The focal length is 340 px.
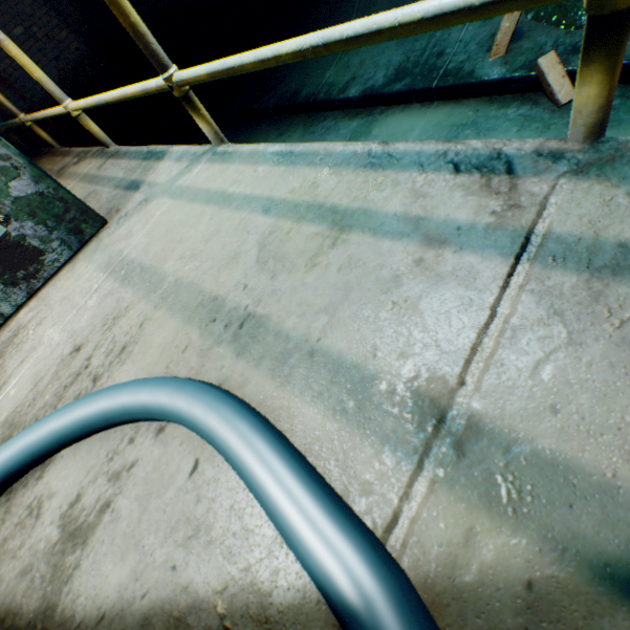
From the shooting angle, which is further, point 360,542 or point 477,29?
point 477,29

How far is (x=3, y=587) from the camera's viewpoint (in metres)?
0.71

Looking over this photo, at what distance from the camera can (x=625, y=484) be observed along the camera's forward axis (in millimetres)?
381

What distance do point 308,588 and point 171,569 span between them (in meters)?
0.26

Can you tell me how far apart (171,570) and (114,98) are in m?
1.83

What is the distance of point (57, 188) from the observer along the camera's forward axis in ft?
4.28

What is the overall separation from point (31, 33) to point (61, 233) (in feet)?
24.6

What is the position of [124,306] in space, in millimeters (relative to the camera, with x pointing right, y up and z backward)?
(-604, 28, -1072)

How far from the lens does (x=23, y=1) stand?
18.6ft

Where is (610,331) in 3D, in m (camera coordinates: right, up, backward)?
(0.41, -0.02, -0.46)

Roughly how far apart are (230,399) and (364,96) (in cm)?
308

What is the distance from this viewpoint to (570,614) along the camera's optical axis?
35cm

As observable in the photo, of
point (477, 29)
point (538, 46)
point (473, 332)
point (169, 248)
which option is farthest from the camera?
point (477, 29)

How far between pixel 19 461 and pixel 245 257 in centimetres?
72

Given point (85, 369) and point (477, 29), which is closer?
point (85, 369)

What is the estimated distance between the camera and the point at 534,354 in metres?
0.49

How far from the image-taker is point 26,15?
573cm

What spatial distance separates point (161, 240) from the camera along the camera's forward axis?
1.19 m

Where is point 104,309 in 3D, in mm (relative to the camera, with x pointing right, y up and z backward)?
(-695, 19, -1118)

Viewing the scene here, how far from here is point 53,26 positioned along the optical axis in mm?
6001

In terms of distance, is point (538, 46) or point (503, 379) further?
point (538, 46)

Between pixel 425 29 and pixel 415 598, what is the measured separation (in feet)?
2.92

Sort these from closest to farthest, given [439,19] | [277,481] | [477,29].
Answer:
[277,481], [439,19], [477,29]
